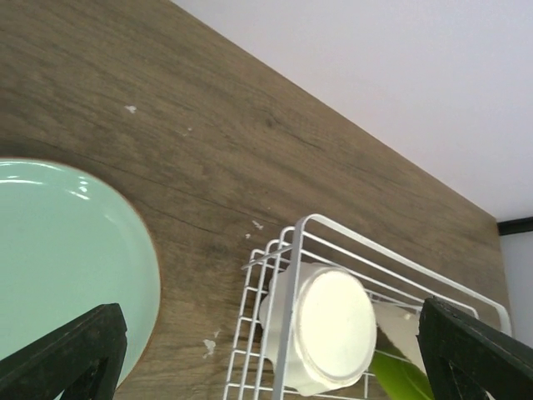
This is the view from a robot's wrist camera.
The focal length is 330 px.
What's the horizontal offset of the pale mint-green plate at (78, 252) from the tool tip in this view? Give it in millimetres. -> It's 156 millimetres left.
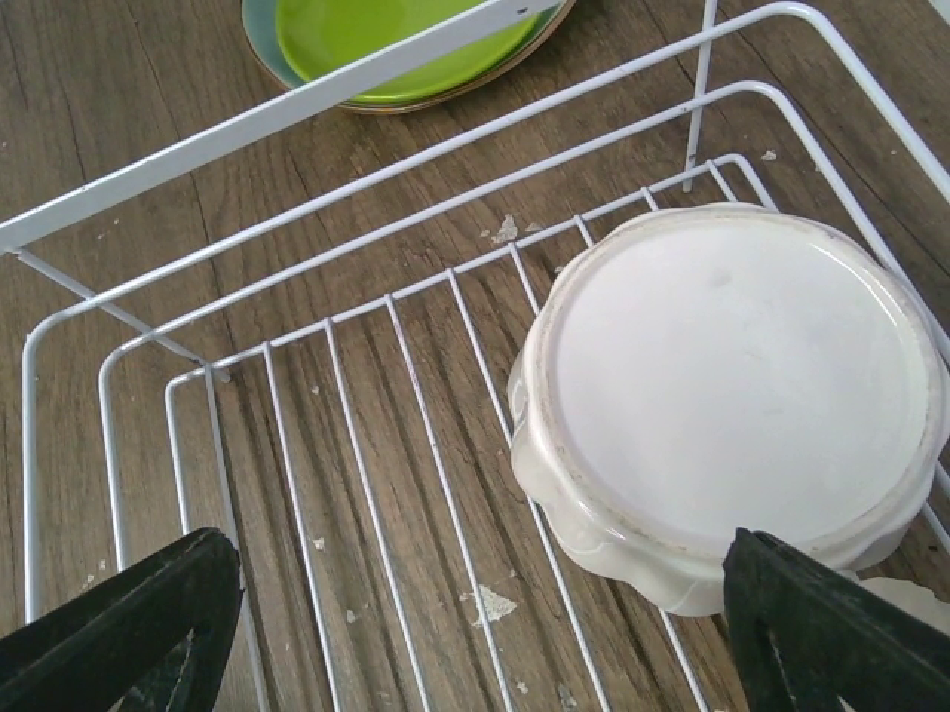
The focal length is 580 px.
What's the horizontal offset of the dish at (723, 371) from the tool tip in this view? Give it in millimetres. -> It's 72 millimetres right.
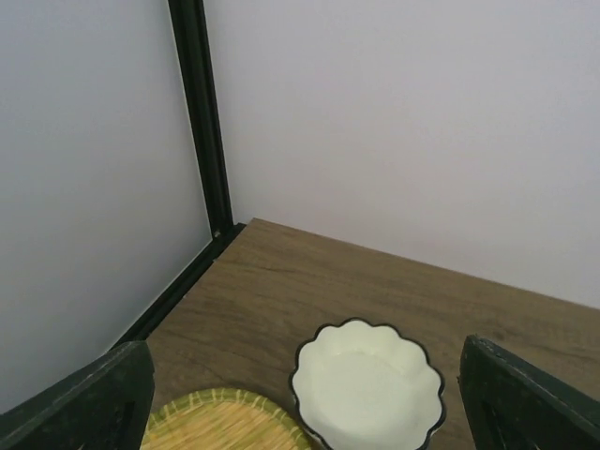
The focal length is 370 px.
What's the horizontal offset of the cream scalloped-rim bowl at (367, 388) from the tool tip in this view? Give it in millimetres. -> It's 63 millimetres right.
